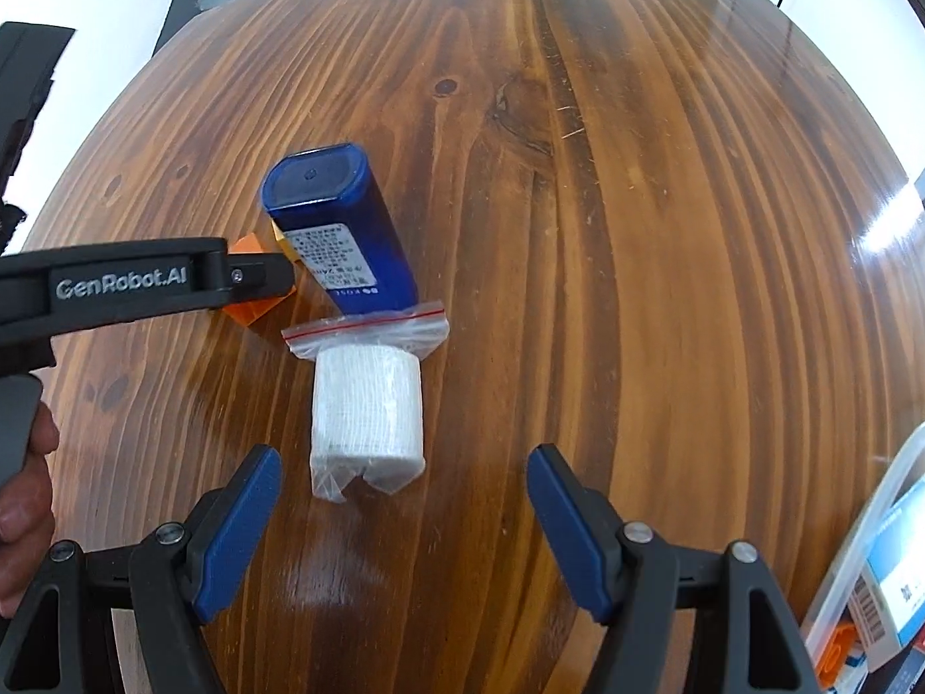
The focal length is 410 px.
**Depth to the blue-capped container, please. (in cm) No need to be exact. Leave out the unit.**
9

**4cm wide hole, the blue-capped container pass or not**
Yes

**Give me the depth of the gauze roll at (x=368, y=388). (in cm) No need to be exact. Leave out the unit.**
12

